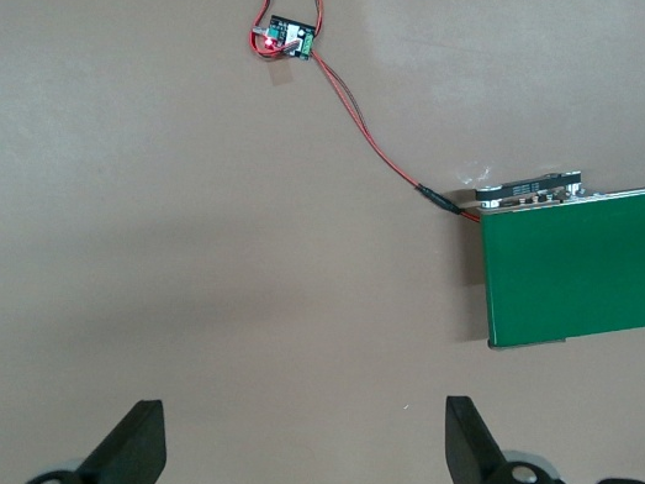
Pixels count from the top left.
1. For this image, is the spot at (226, 151) less than 32 cm away from the camera? True or false?
false
2. Work out how far the small circuit board seen at (285, 37) is from the camera's viewpoint.
It's 50.5 cm away.
3. how far away is the spot at (223, 169) from the camera in this shot
The camera is 54.8 cm from the spot at (223, 169).
4. Find the depth of the spot at (218, 354).
It's roughly 60.0 cm from the lens.
5. What's the distance from my viewpoint to the spot at (304, 175)?
Estimated at 54.8 cm.
6. At what distance from the camera does the spot at (199, 269) appear?
Around 57.5 cm.
